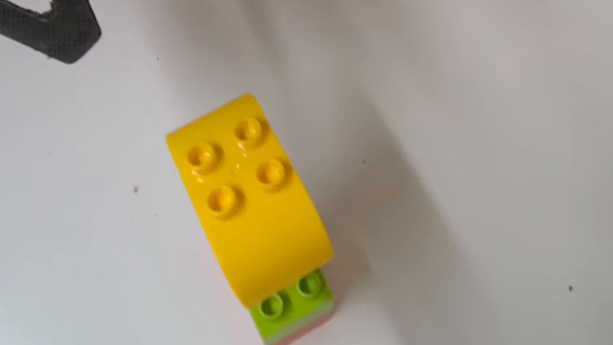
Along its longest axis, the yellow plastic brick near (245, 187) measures 5.8 cm.
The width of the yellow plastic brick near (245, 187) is 3.3 cm.
